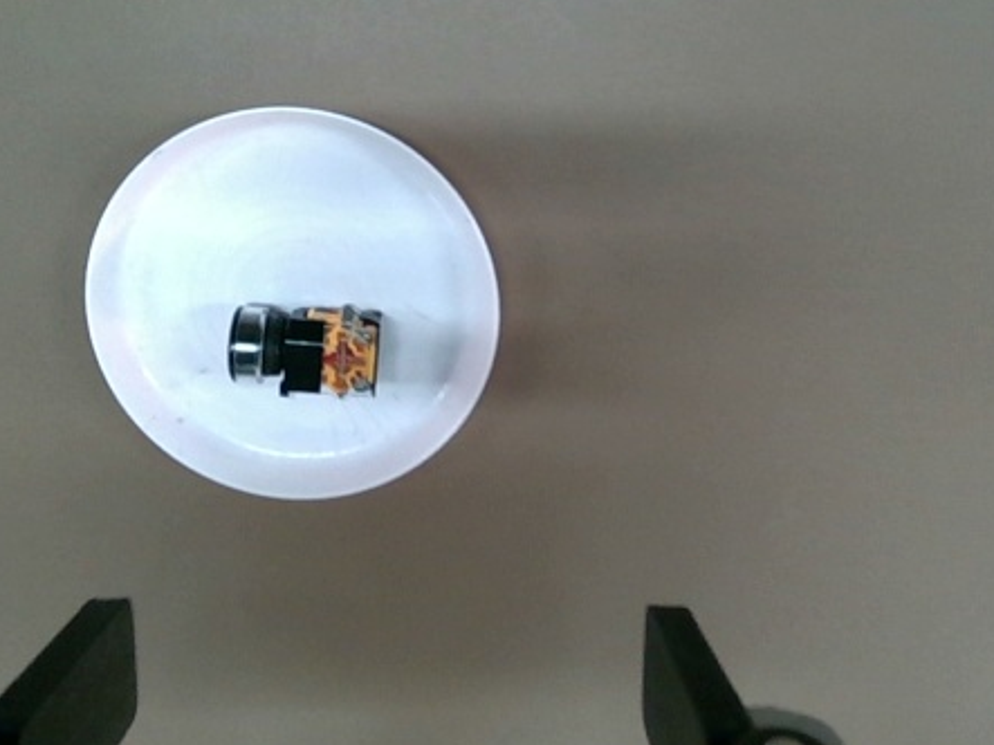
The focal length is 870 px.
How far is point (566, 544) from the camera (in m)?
0.446
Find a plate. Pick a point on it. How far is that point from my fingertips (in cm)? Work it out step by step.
Where the fingertips would meet: pixel (397, 627), depth ≈ 16.4 cm
Plate: pixel (292, 207), depth ≈ 39.3 cm
Ahead = object depth − fingertip depth = 39.3 − 16.4 = 22.9 cm
Right of the fingertips ≈ -6.2 cm
Down from the fingertips ≈ -10.6 cm
Distance = √(ahead² + right² + down²) = √(22.9² + (-6.2)² + (-10.6)²) = 26.0 cm
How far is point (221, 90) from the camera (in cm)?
37.8
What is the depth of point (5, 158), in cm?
38.5
